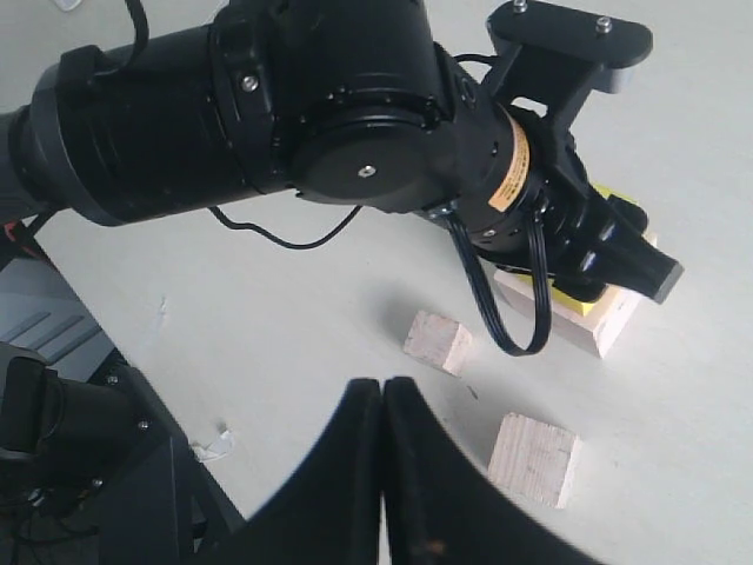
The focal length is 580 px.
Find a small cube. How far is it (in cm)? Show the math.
Location: (534, 458)
Edge pixels: (524, 495), (546, 424)
Span in pixels = sqrt((546 - 524)^2 + (495 - 424)^2) = 74 px
Actual span: about 4.9 cm
Distance = focal length * actual span / span in pixels = 580 * 4.9 / 74 = 38.4 cm
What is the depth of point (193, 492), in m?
0.579
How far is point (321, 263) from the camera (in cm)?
60.4
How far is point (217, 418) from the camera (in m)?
0.586
